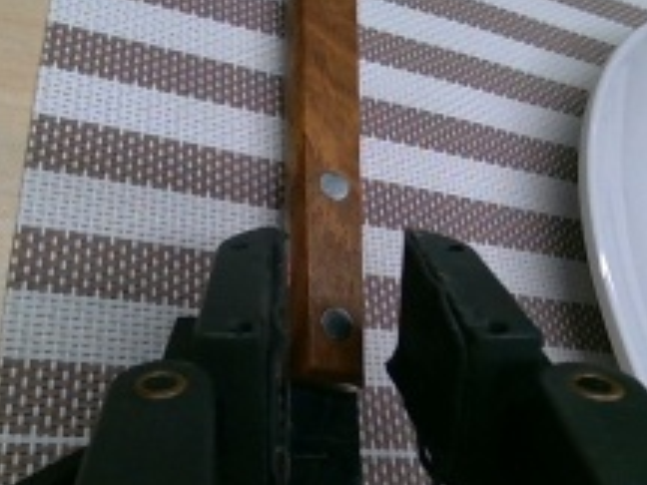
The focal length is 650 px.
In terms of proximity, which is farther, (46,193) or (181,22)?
(181,22)

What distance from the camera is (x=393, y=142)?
0.149m

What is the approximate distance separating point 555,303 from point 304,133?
0.073 m

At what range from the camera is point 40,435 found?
0.093 m

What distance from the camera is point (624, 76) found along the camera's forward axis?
0.169 meters

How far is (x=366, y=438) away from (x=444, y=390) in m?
0.038

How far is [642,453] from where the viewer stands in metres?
0.061

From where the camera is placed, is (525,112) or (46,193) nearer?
(46,193)

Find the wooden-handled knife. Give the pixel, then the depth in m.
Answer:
[322, 196], 0.105 m

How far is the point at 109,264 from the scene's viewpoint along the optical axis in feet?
0.357

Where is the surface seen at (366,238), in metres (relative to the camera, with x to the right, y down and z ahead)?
(0.009, -0.001, 0.134)

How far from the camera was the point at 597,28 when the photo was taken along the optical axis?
20.7cm

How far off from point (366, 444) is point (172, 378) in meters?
0.055

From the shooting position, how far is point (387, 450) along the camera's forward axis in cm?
11.6

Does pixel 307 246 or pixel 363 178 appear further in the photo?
pixel 363 178

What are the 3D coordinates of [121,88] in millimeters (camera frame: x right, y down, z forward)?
(-40, -30, 125)

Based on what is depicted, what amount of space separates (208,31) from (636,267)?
0.111 metres

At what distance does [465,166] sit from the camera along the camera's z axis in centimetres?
15.6
